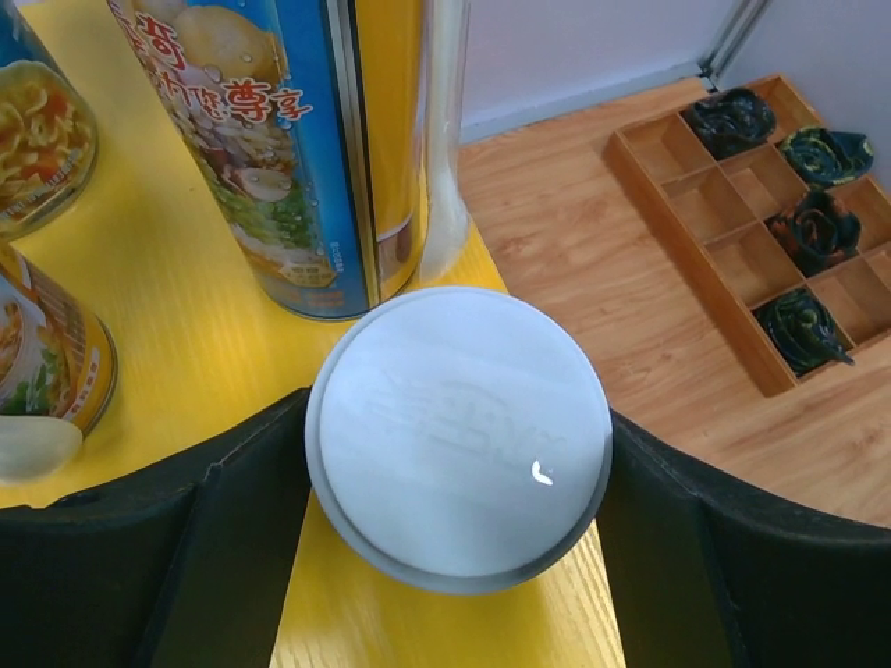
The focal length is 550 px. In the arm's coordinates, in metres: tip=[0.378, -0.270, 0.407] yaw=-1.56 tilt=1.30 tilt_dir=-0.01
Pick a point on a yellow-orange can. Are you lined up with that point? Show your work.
Yellow-orange can: at (57, 348)
Going straight down, the gripper lands at: (451, 406)
Error right in the image ≈ -0.111 m
Error up in the image ≈ 0.013 m
Image right, in the arm's axes = (cos(yaw), sin(yaw)) = (cos(-1.56), sin(-1.56)) = (0.011, -1.000)
Image up, in the arm's axes = (-sin(yaw), cos(yaw)) = (1.000, 0.011)
Move = error right * image right + error up * image up = -0.111 * (0.011, -1.000) + 0.013 * (1.000, 0.011) = (0.012, 0.111) m
New position = tip + move = (0.378, -0.270) + (0.012, 0.111) = (0.390, -0.159) m
Distance to move = sqrt(0.012^2 + 0.111^2) = 0.112 m
Lined up (within 0.02 m)? 0.112 >= 0.02, so no
